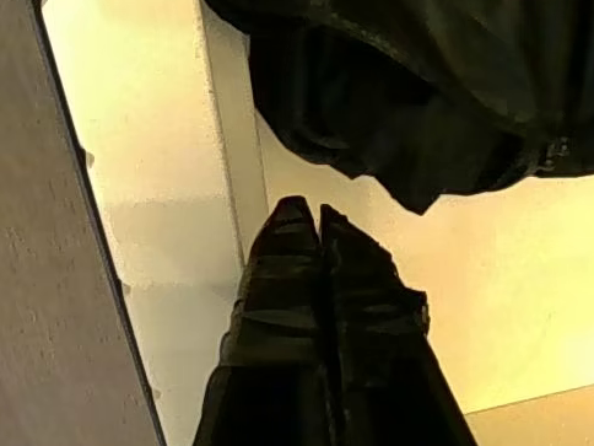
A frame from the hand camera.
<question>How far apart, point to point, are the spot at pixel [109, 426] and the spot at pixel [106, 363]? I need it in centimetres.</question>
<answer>7.2 centimetres</answer>
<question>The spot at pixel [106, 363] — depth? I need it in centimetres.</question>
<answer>63.7 centimetres</answer>
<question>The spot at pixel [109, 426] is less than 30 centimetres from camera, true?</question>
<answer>no</answer>
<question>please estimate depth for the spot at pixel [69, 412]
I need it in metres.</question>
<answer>0.651 metres</answer>
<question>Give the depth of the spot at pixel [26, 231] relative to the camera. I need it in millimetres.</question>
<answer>560 millimetres</answer>
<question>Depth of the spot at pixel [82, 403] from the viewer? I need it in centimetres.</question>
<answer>65.1 centimetres</answer>
